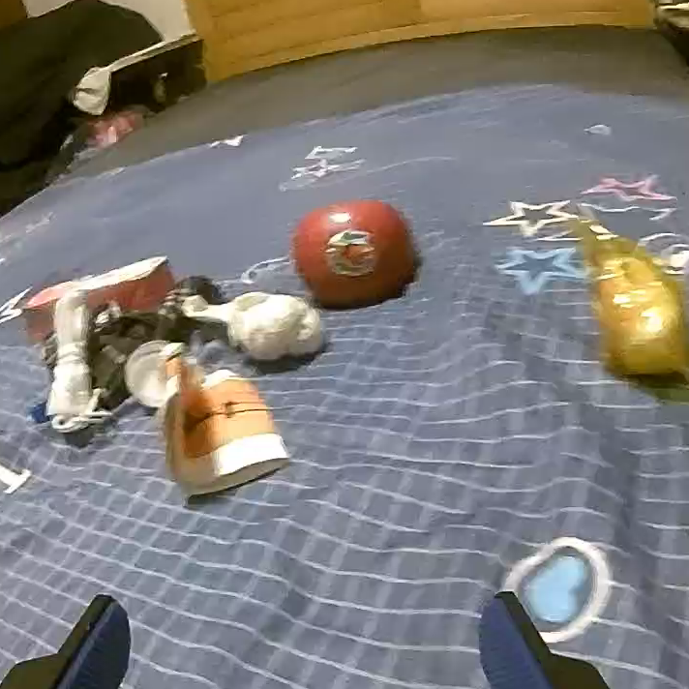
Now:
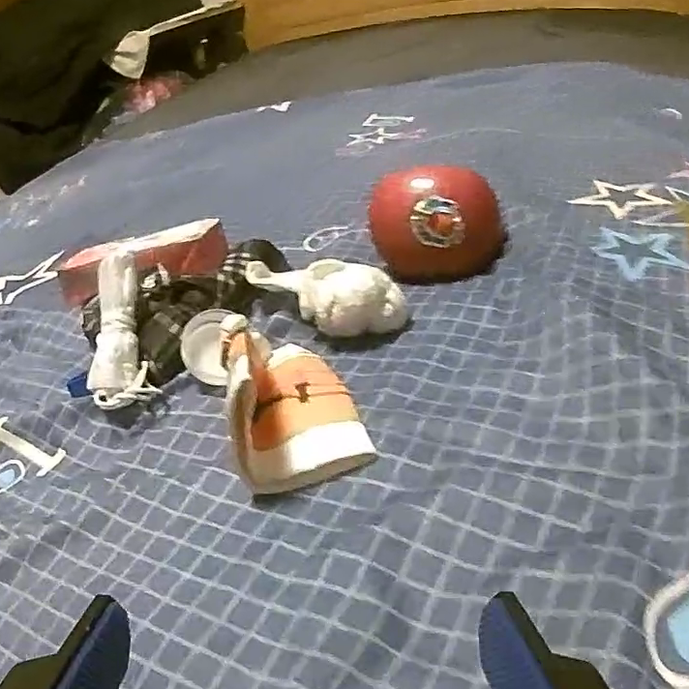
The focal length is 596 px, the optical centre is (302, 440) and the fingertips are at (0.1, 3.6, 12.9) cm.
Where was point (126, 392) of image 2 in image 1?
[80, 416]
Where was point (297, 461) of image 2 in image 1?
[222, 467]
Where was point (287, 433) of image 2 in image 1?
[215, 444]
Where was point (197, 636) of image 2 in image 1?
[135, 614]
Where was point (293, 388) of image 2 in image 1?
[222, 406]
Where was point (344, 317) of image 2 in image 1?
[265, 343]
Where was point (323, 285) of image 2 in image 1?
[248, 316]
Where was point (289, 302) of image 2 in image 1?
[221, 331]
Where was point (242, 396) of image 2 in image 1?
[171, 412]
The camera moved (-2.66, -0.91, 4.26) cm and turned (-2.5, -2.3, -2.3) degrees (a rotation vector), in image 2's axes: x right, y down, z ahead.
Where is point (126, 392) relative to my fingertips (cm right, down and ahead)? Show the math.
Match in image 1: (80, 416)
Lens distortion: too large to triangulate
Depth ≈ 30.8 cm
Right of the camera ≈ -9.4 cm
Down from the camera ≈ -2.5 cm
From the fingertips = (right, down, depth) - fingertips = (-9.4, -2.5, 30.8) - (0.1, 3.6, 12.9) = (-9.5, -6.1, 17.9) cm
Is that point where the fingertips would close? no
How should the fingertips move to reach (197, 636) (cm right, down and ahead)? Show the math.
Match in image 1: (135, 614)
Lens distortion: significant, but it mostly cancels in the depth
With the camera's turn undone = (135, 614) rotated by (2.5, 2.3, 2.3) degrees = (156, 578)
Disparity in y = 578 - 636 = -58 px
Pixels from centre = 578 - 440 = 138 px
Depth = (focal length · move down - pixels from centre · move ahead) / disparity = (596 · (-0.91) - 138 · 4.26) / (-58) = (-542.36 - 587.88) / (-58) = -1130.24 / (-58) = 19.5 cm
Right of the camera ≈ -3.6 cm
Down from the camera ≈ 6.7 cm
From the fingertips = (right, down, depth) - fingertips = (-3.6, 6.7, 19.5) - (0.1, 3.6, 12.9) = (-3.7, 3.1, 6.6) cm
Is that point where the fingertips would close? no
